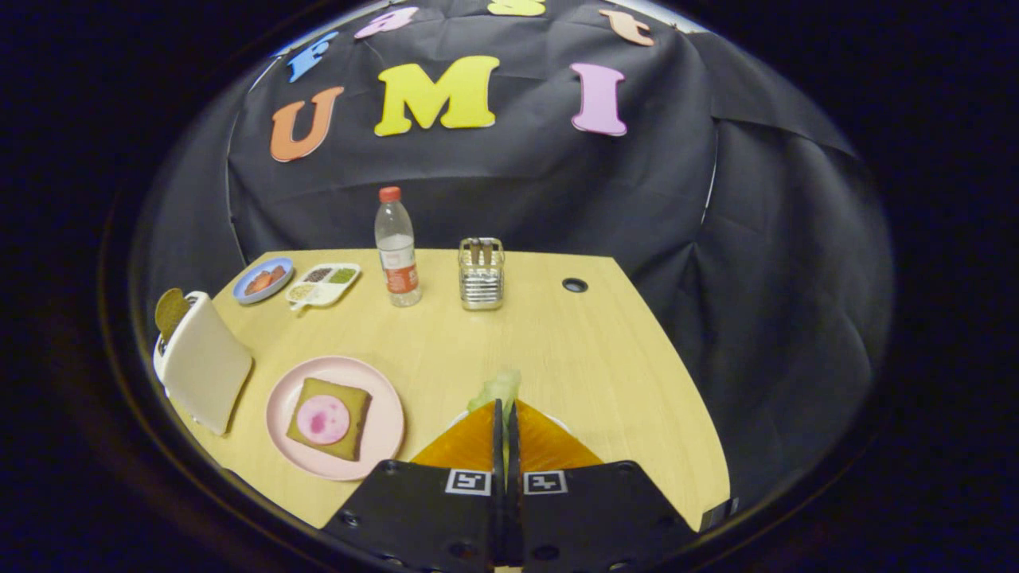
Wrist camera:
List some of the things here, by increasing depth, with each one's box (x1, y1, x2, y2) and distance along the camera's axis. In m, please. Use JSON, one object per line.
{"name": "pink plate", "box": [267, 356, 404, 481], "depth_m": 0.212}
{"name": "plastic bottle", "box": [375, 186, 421, 306], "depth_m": 0.355}
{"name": "white divided tray", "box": [285, 263, 361, 309], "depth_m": 0.436}

